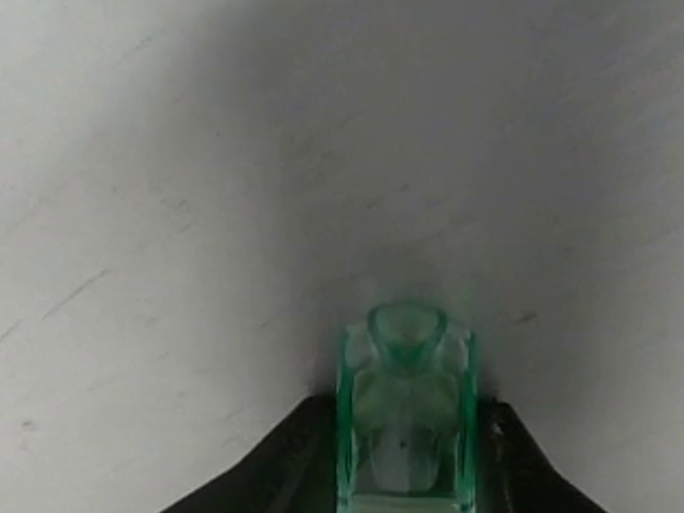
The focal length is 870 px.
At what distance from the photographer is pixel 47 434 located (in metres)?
0.162

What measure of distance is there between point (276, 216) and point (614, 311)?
5.4 cm

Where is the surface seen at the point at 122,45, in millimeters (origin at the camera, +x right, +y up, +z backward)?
(-26, 25, -108)

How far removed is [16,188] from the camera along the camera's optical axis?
0.124 metres

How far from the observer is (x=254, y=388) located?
149mm

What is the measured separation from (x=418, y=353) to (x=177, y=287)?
0.125ft

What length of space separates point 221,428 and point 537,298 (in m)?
0.063

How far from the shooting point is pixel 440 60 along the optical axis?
10.5 centimetres

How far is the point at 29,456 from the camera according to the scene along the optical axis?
16.7 centimetres

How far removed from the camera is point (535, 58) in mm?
104

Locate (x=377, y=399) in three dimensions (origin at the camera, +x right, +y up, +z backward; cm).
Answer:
(0.6, -2.2, -13.4)

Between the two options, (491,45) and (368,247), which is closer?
(491,45)

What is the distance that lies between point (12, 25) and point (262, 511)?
6.4 centimetres

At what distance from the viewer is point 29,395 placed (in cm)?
15.4

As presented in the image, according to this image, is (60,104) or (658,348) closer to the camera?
(60,104)

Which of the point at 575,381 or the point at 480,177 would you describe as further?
the point at 575,381

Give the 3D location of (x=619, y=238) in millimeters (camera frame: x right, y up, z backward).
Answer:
(40, 3, -121)

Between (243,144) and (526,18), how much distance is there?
0.040m

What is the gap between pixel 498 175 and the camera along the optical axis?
4.56 inches

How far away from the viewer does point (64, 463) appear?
0.552 ft

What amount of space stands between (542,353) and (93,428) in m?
0.082
